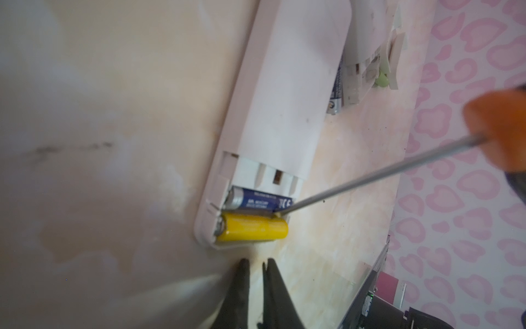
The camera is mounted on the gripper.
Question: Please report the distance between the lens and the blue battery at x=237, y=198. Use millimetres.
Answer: 70

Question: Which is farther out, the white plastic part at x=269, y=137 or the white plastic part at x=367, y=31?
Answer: white plastic part at x=367, y=31

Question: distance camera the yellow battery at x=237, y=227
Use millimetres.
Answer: 74

